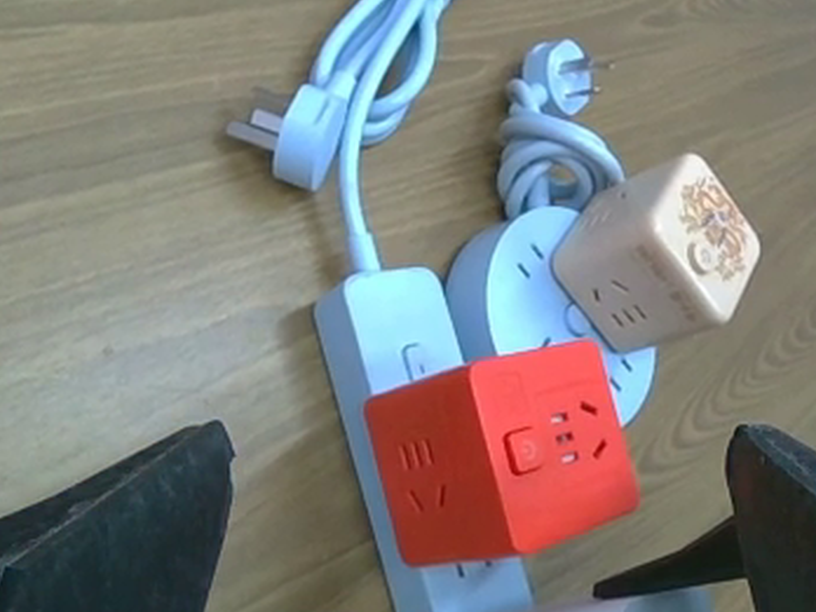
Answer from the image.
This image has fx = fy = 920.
A pointer held at the red cube socket should indicate the beige cube adapter. Which way in the image does it aim horizontally, right or left?
right

If the red cube socket started tipping sideways toward the beige cube adapter, which side of the red cube socket, right or left as the camera sees it, would need a brace?
right

